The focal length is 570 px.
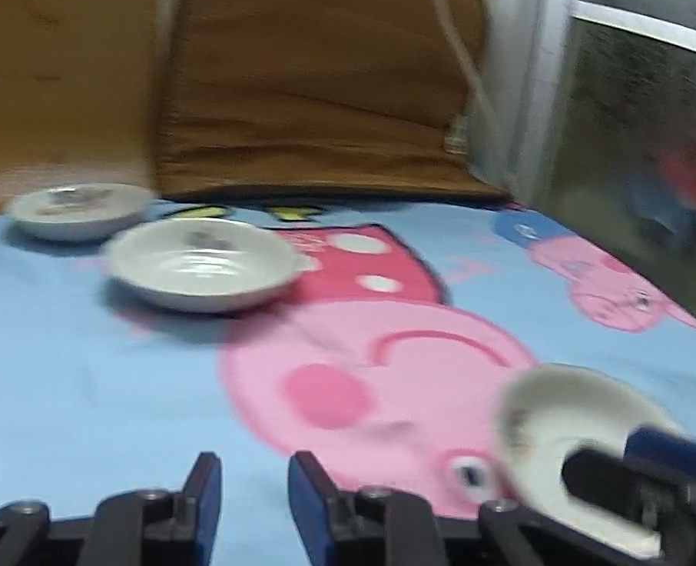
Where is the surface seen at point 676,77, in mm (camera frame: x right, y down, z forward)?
(366, -228, 524)

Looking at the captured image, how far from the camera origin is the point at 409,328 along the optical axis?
327 millimetres

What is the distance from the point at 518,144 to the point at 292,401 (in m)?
0.59

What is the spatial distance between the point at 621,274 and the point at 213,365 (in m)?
0.38

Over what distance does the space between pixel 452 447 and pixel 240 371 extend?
0.345ft

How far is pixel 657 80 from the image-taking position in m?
0.55

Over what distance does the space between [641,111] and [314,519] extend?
629mm

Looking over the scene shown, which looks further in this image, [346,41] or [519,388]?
[346,41]

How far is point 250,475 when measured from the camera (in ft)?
0.68

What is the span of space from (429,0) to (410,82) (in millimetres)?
101

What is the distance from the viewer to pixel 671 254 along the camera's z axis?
1.882ft

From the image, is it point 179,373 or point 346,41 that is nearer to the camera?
point 179,373

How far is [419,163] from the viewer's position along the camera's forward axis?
0.66 metres

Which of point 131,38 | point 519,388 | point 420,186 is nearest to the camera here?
point 519,388

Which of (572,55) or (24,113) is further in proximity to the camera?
(572,55)

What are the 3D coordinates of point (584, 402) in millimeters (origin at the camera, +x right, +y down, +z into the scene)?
(117, 55, 258)

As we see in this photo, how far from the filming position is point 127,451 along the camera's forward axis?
20.7 centimetres

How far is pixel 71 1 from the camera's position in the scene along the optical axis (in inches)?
16.59

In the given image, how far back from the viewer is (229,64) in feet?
1.68

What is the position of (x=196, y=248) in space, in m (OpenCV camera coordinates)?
(-0.100, -0.024, 0.370)

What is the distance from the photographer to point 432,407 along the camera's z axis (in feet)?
0.87

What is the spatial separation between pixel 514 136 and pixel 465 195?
21.3 centimetres

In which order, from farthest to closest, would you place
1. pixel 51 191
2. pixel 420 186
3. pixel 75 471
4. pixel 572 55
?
pixel 572 55
pixel 420 186
pixel 51 191
pixel 75 471
